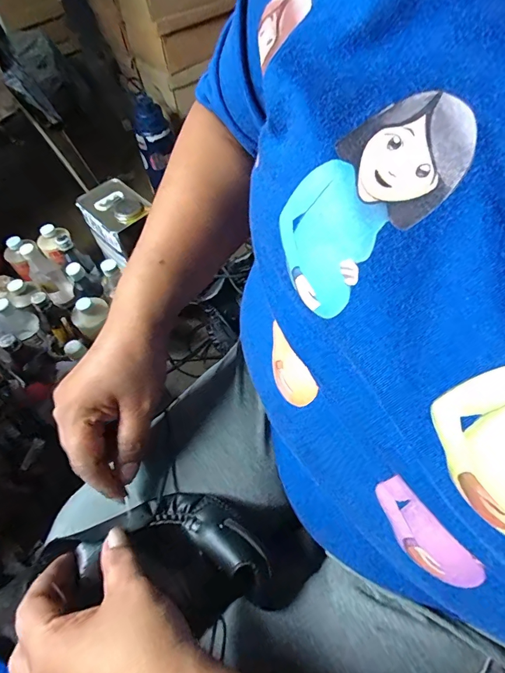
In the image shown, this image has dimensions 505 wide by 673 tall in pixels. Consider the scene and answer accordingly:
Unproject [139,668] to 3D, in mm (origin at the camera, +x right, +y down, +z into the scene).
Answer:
(-53, 155, 182)

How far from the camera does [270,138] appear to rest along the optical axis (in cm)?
17.2

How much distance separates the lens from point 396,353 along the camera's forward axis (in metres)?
0.140

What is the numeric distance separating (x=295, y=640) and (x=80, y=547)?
155 mm

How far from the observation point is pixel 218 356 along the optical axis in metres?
0.866

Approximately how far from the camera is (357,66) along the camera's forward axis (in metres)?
0.148

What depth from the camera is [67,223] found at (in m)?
1.260

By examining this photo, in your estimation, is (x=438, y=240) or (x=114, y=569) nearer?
(x=438, y=240)

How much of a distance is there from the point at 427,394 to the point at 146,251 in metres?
0.230

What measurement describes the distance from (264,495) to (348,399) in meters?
0.171

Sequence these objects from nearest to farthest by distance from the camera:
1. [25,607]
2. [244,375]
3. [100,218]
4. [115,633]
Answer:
[115,633] < [25,607] < [244,375] < [100,218]

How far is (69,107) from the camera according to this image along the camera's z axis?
1.218 meters

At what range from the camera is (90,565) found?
26.4 centimetres

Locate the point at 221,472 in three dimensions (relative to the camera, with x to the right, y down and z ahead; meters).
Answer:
(-0.024, 0.105, 0.302)

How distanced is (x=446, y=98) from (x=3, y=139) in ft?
4.881

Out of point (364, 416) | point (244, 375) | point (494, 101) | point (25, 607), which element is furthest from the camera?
point (244, 375)

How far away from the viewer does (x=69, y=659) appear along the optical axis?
0.629 feet

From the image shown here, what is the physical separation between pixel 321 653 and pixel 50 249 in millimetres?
916

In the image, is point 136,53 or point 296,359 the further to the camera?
point 136,53

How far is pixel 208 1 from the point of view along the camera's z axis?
3.005 ft

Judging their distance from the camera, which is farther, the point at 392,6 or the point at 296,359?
the point at 296,359

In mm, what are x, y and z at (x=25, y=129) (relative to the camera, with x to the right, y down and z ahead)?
(-735, -673, 1265)

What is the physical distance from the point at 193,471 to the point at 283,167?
230mm
